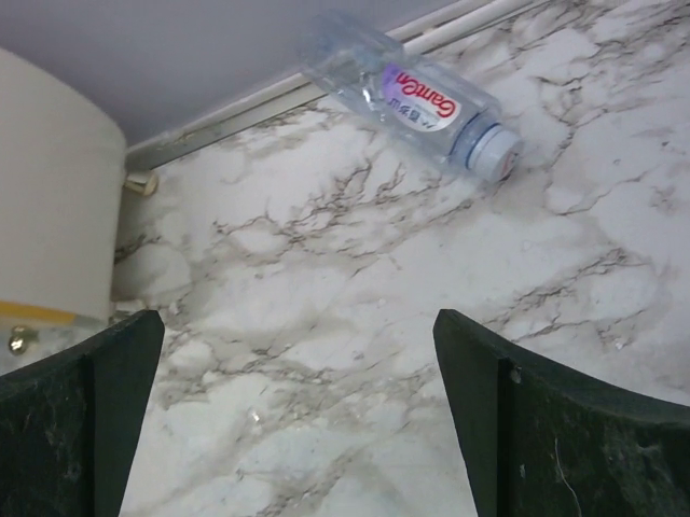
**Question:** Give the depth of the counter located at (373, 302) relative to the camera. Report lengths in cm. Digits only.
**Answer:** 33.8

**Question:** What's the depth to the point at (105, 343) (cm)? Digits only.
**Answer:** 10.8

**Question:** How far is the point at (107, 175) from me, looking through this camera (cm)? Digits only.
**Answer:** 37.2

